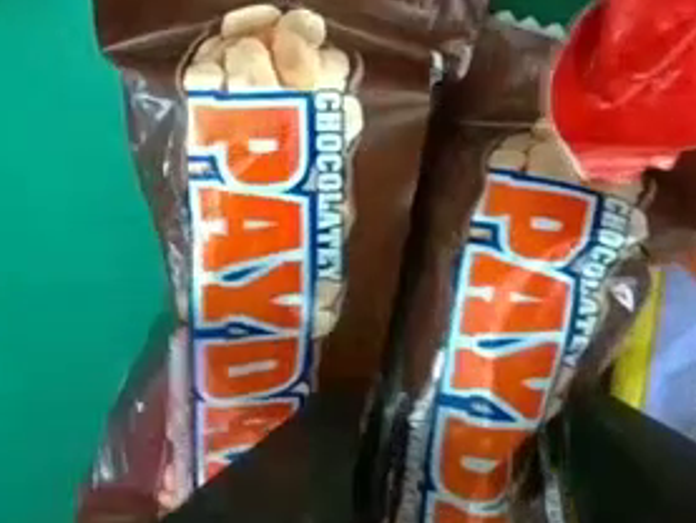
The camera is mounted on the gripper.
Query: What's the camera's distance to the point at 353,333?
Result: Maybe 0.092 m.
Query: camera distance: the point at 61,345 less than the point at 363,18?
Result: no
Query: What is the distance between the point at 363,18 and the point at 84,81, measured point to point?
Result: Estimated: 0.051 m.
Query: Which is closer to where the photo was taken from, the point at 74,169 or the point at 237,340?
Result: Should be the point at 237,340.
Query: What distance is the point at 36,257 from the camera at?
Result: It's roughly 0.123 m from the lens.
Query: How far does the point at 84,81 lie from the point of view of this shot?
Result: Roughly 0.115 m from the viewpoint.
Query: Quick check: how far is the point at 353,333 from the point at 74,169?
Result: Looks like 0.052 m.
Query: How far apart, point to point, are the point at 61,345 and the point at 36,257?
Result: About 0.014 m, straight-line.
